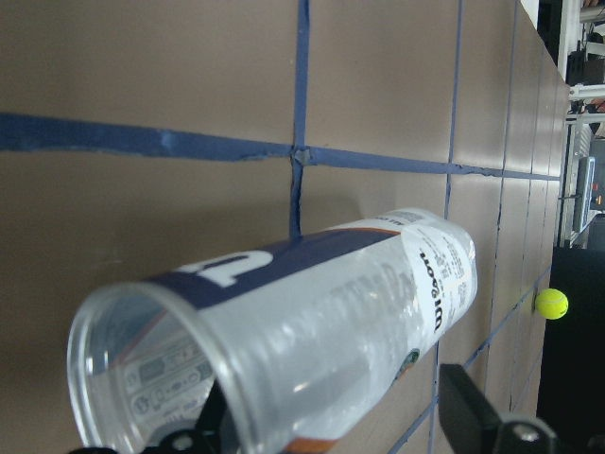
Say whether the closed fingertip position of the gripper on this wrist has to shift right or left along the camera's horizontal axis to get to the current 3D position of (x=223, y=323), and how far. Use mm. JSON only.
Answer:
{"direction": "left", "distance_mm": 33}

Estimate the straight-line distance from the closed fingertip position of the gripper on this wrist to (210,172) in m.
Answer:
0.095

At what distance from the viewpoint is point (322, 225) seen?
0.244 meters

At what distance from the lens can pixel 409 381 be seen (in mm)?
384

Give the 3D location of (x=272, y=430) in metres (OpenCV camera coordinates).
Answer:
(-0.009, 0.053, 0.114)

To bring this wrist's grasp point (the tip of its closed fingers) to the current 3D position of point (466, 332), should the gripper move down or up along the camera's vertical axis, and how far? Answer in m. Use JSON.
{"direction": "down", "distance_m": 0.069}

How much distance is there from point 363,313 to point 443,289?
0.064 m

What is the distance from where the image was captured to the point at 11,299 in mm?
120

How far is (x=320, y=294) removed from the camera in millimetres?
140

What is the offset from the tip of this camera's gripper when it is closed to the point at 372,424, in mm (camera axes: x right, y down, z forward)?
(38, 91, 168)

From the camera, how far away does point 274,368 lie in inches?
4.50

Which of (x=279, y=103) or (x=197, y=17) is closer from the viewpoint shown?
(x=197, y=17)

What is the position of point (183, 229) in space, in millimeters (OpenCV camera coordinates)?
(-47, 1, 166)

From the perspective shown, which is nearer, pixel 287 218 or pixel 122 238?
pixel 122 238

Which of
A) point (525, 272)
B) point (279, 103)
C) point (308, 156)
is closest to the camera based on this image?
point (279, 103)

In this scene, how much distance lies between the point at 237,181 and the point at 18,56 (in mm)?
89

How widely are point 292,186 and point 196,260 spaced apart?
0.220ft

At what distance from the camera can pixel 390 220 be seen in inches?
8.34

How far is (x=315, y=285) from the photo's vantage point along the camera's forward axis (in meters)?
0.141

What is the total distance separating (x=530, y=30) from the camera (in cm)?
65.5

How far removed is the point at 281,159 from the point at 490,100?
0.393 m

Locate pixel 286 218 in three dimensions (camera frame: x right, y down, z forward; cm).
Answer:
(-1.0, -0.4, 21.8)

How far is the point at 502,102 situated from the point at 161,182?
0.522 meters

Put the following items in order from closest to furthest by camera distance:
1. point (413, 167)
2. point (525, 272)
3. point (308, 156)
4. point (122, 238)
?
point (122, 238)
point (308, 156)
point (413, 167)
point (525, 272)

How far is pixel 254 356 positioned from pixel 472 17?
0.430m

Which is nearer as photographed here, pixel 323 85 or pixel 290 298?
pixel 290 298

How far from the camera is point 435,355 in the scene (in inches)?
17.19
